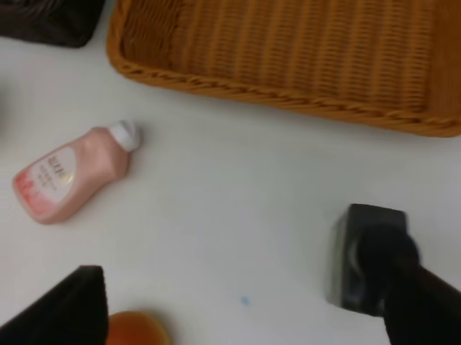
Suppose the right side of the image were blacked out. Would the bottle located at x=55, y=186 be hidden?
no
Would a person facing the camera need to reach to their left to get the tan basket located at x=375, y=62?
yes
